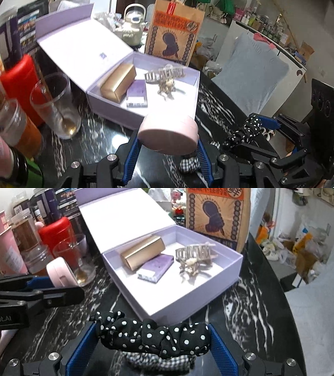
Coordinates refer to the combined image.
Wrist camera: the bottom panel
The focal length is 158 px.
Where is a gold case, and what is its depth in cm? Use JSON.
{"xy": [143, 256], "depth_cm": 36.0}
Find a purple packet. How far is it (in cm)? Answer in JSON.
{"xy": [156, 271], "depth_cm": 33.7}
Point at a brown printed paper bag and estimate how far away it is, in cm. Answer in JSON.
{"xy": [217, 207], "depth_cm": 31.4}
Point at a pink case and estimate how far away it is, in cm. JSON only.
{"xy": [61, 272], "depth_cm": 13.6}
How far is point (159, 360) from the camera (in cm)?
18.1
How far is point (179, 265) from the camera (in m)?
0.37
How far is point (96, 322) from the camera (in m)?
0.11
